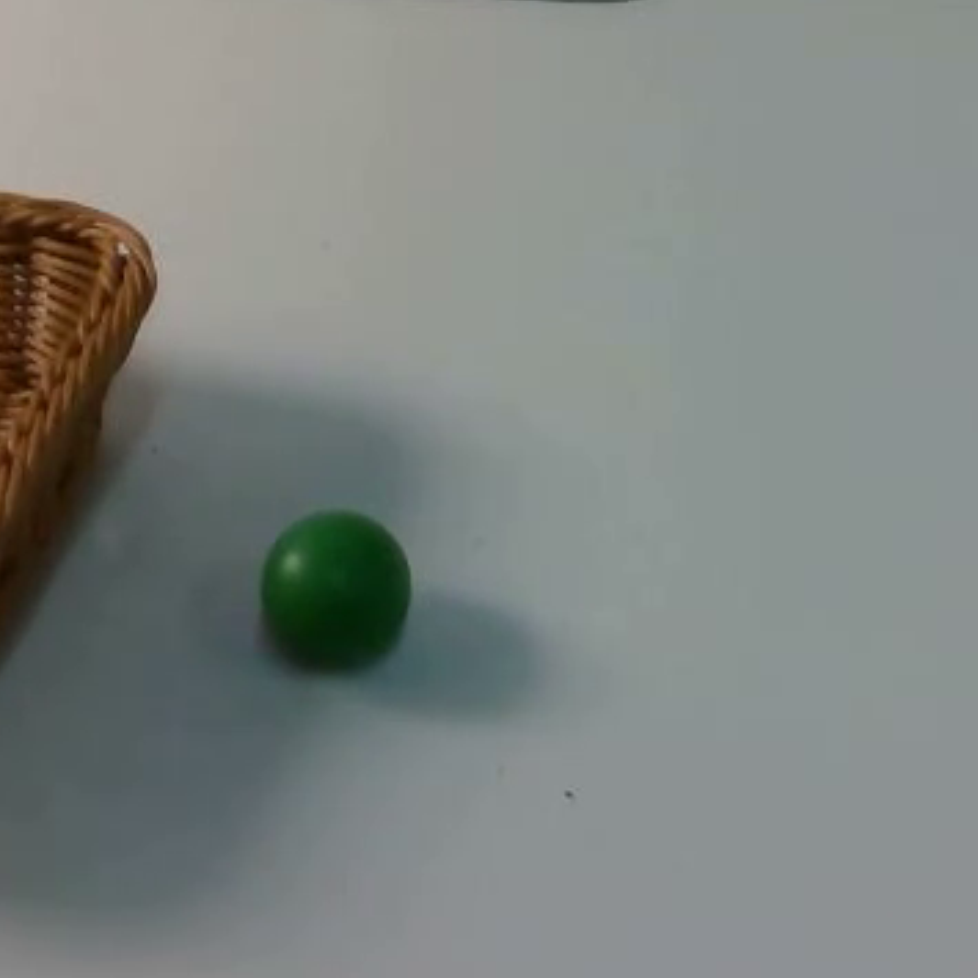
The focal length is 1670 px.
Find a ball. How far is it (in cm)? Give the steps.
Position in the image: (340, 588)
Opposite edges: (336, 511), (336, 673)
Size in pixels = 673 - 511 = 162 px
Real size ~ 4.7 cm
Depth = focal length * real size / size in pixels = 1670 * 4.7 / 162 = 48.5 cm
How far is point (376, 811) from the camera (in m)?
0.46
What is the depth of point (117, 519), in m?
0.54
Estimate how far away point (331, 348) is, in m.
0.59
